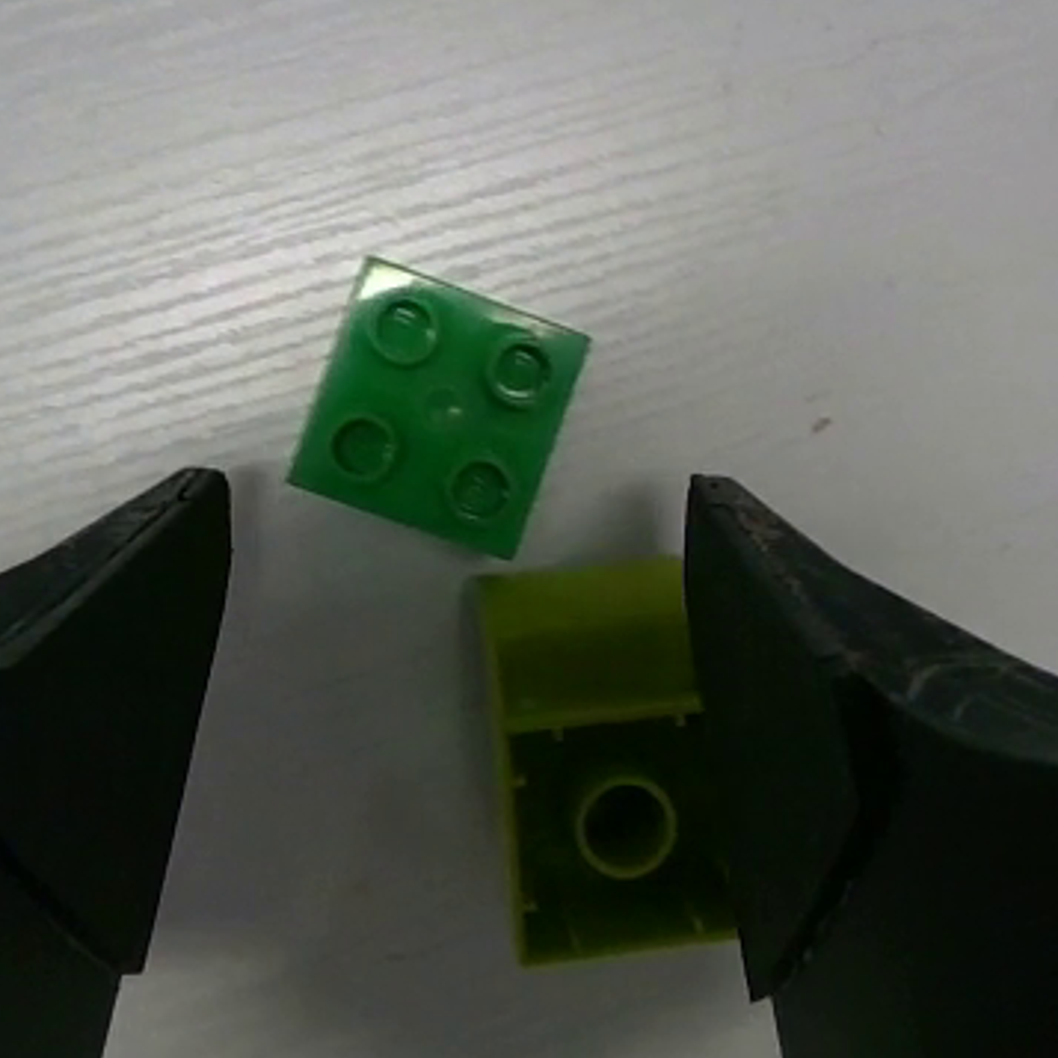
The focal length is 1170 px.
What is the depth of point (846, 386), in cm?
17.5
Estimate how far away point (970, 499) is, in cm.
17.7
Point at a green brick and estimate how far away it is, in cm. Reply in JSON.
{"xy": [443, 404], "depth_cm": 14.9}
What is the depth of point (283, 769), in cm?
16.6
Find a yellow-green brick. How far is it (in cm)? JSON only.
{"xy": [600, 798], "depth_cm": 15.2}
